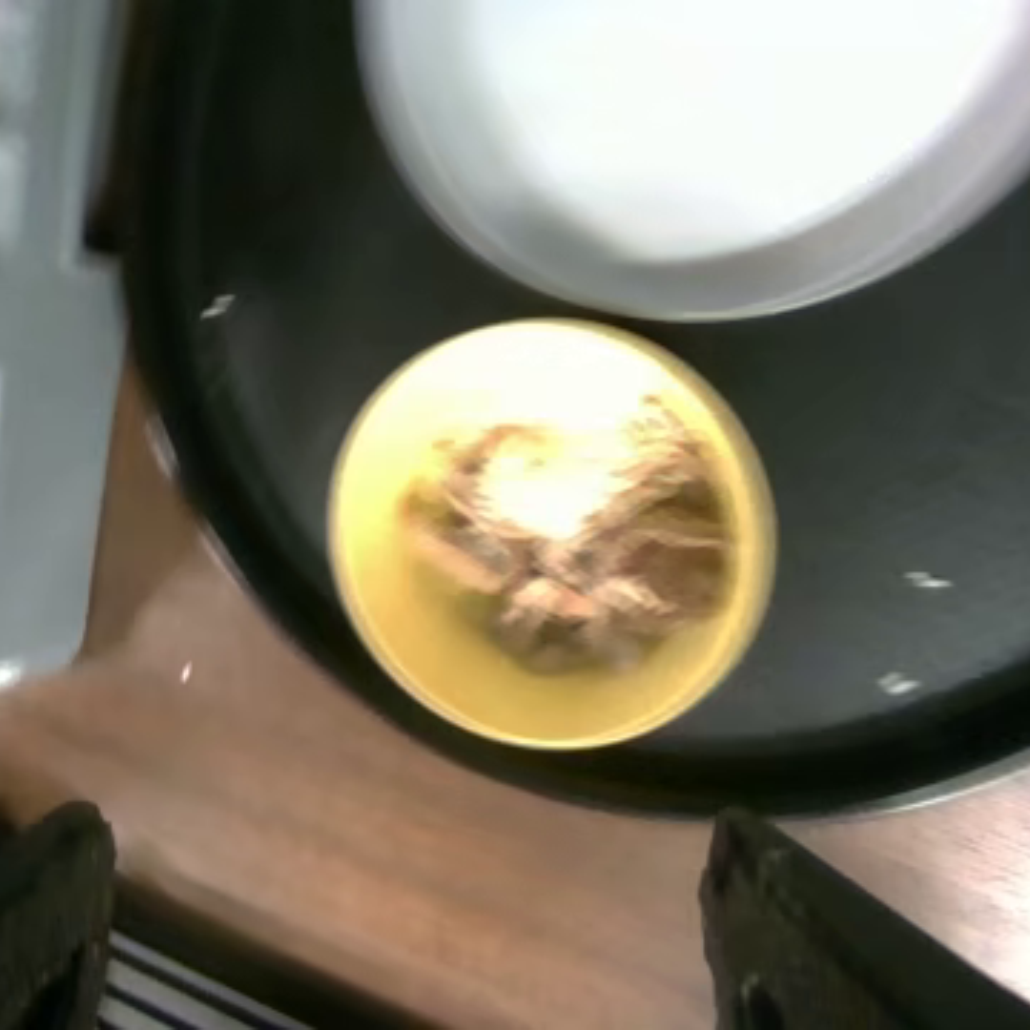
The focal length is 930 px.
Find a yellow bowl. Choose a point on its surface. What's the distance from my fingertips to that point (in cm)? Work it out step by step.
Where the fingertips would meet: pixel (399, 853), depth ≈ 9.5 cm
Yellow bowl: pixel (553, 370), depth ≈ 27.0 cm
Forward = object depth - fingertip depth = 27.0 - 9.5 = 17.5 cm
Right of the fingertips ≈ 4.4 cm
Down from the fingertips ≈ -7.6 cm
Total distance = sqrt(forward^2 + right^2 + down^2) = sqrt(17.5^2 + 4.4^2 + (-7.6)^2) = 19.6 cm
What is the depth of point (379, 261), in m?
0.310
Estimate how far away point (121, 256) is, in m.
0.324
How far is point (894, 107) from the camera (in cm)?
24.8
